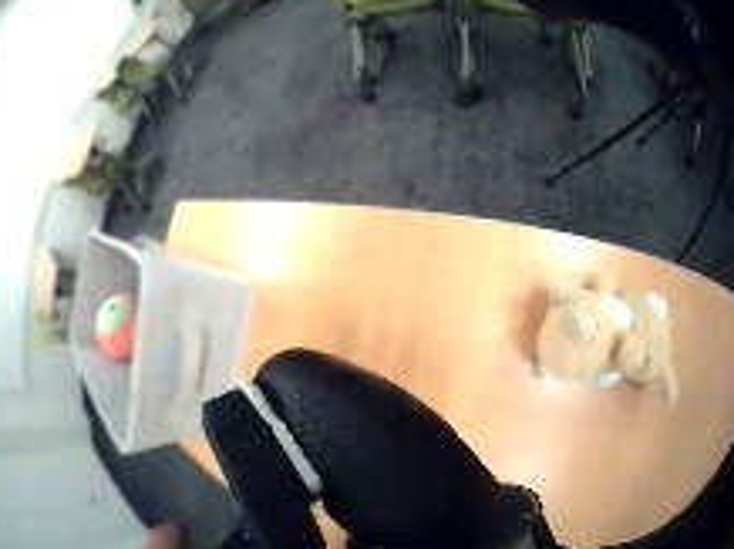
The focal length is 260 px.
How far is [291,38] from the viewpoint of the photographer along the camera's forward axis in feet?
4.816

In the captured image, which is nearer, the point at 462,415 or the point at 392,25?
the point at 462,415

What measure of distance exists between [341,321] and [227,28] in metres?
3.436

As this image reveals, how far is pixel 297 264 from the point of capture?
0.328 m

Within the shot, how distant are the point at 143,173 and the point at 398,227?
2.518 meters

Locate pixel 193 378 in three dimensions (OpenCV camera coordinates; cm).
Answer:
(-18.6, 12.8, 24.4)

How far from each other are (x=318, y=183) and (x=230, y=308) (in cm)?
103.5

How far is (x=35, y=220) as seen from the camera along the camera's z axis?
1.091 meters

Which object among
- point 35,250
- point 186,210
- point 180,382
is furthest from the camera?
point 35,250

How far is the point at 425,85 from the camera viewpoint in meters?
1.125

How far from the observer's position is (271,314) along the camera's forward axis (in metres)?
0.330

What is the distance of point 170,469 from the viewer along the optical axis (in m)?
1.225

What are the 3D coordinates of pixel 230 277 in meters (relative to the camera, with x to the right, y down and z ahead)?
(-0.167, 0.007, 0.296)

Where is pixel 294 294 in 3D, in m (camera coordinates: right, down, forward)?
(-0.089, 0.027, 0.324)

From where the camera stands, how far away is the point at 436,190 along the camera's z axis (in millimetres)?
1058

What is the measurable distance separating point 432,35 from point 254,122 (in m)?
1.240

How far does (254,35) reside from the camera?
1623 mm

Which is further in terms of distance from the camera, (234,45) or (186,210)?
(234,45)

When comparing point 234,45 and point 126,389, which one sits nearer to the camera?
point 126,389

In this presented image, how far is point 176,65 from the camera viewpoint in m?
1.825

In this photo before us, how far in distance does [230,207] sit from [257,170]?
114.7cm

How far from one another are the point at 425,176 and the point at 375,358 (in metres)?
0.958

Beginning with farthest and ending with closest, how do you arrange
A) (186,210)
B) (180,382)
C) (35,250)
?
(35,250)
(186,210)
(180,382)
